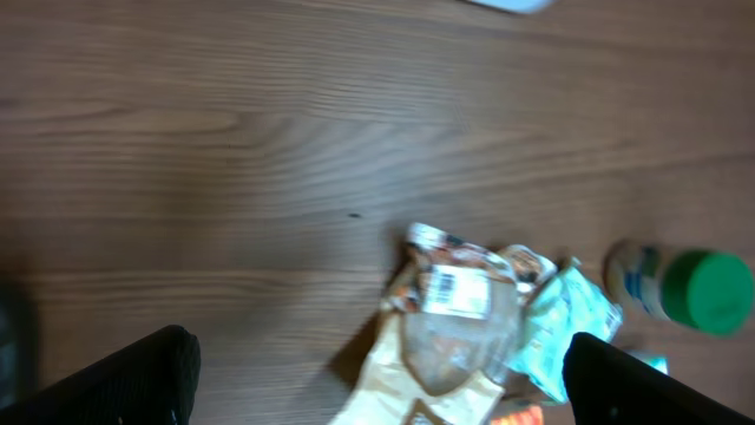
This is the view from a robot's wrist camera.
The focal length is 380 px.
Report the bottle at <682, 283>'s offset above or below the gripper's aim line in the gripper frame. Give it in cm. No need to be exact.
Down: 11 centimeters.
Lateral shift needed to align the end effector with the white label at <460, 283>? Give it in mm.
Right: 62 millimeters.
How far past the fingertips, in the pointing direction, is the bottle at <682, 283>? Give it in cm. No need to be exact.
17 centimeters.
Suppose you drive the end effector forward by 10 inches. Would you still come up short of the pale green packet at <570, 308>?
No.
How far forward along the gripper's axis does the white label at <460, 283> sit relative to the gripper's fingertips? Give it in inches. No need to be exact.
6 inches.
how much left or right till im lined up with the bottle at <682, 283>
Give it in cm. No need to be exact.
Right: 24 centimeters.
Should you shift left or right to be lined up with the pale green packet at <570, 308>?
Right.
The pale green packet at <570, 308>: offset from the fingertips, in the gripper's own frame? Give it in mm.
Right: 173 millimeters, down: 156 millimeters, forward: 201 millimeters.
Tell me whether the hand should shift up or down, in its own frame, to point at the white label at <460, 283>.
Down.
